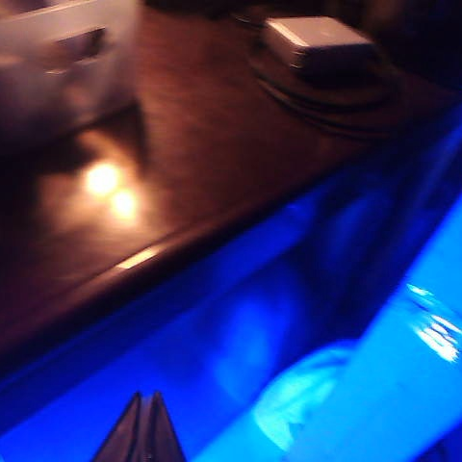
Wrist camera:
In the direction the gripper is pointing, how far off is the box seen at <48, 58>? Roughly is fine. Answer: 227 millimetres forward.
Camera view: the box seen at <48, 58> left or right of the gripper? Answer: Left, no doubt.
